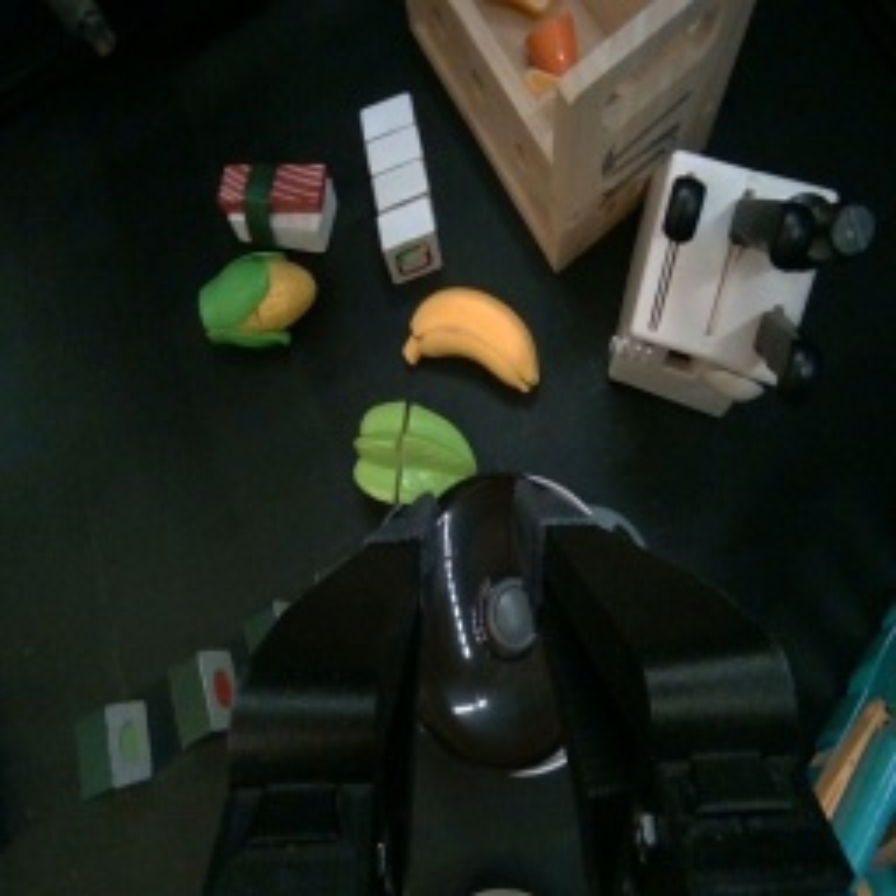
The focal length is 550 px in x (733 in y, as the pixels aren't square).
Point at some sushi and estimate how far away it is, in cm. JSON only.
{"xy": [274, 201], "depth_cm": 36.9}
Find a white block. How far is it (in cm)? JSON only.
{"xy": [397, 183], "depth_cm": 37.4}
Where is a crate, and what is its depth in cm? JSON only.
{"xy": [579, 106], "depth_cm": 26.3}
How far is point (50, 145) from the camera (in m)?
0.470
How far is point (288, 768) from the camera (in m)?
0.070
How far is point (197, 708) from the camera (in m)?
0.317
